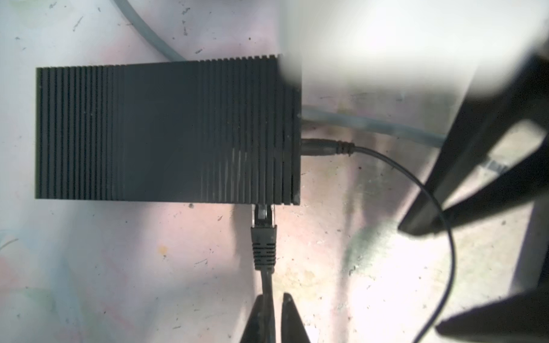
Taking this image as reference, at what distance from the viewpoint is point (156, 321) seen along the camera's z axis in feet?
0.405

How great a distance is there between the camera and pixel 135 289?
0.125m

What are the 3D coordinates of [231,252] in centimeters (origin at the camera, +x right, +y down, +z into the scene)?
(-2.7, 4.8, 12.4)

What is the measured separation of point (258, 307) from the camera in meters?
0.082

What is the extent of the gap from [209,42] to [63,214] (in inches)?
5.55

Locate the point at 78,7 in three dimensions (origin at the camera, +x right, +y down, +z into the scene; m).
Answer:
(-0.128, -0.100, 0.138)

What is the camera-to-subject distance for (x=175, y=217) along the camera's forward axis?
127 millimetres

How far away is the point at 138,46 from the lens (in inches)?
5.30

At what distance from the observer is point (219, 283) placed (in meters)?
0.123

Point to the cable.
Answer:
(267, 282)

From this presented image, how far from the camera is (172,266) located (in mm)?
125

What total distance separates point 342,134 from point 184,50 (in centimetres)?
11.1

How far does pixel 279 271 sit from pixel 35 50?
21.0cm

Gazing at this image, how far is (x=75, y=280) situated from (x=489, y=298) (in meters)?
0.259

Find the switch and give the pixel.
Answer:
(166,131)

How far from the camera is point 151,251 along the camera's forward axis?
12.6 cm
